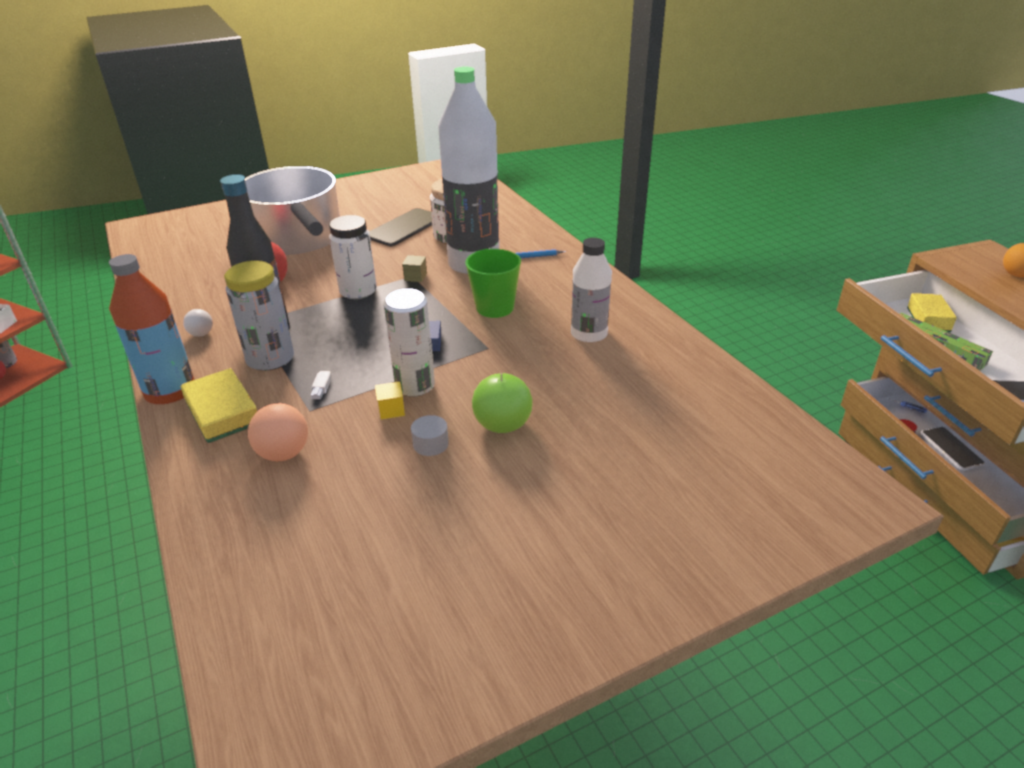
Q1. Which is farther out, the surface at (346, 472) or the cup at pixel (496, 286)? Tell me briefly.
A1. Probably the cup at pixel (496, 286).

Q2. Depth estimate for the jar at pixel (259, 315), please. Tell me briefly.
A2. Roughly 0.971 m.

Q3. Guess how far the block at pixel (390, 400) is from the lens. Tell me briefly.
A3. Depth: 0.927 m.

Q4. What's the extra depth of the surface at (566, 39) beyond the surface at (457, 721)? Tell me briefly.
A4. Around 3.038 m deeper.

Q5. Need depth of the surface at (593, 332) from the camera. Tell me briefly.
A5. Approximately 1.065 m.

